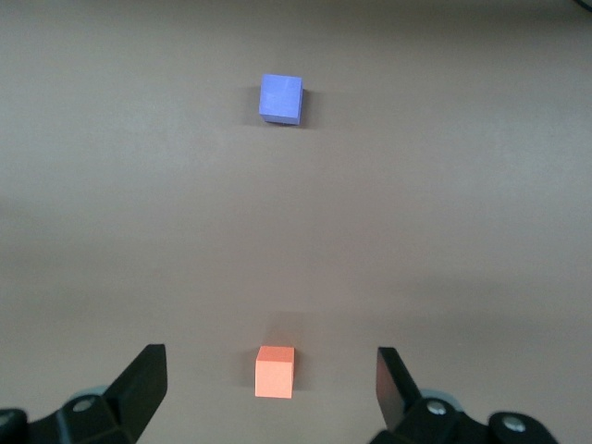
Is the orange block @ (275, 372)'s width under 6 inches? yes
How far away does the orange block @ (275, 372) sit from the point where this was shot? The estimated depth of the orange block @ (275, 372) from the camera is 23.3 inches.
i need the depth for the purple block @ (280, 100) From the lens, the purple block @ (280, 100) is about 21.3 inches away.
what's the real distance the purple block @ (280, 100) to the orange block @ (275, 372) Taking depth into account, the purple block @ (280, 100) and the orange block @ (275, 372) are 17.2 inches apart.
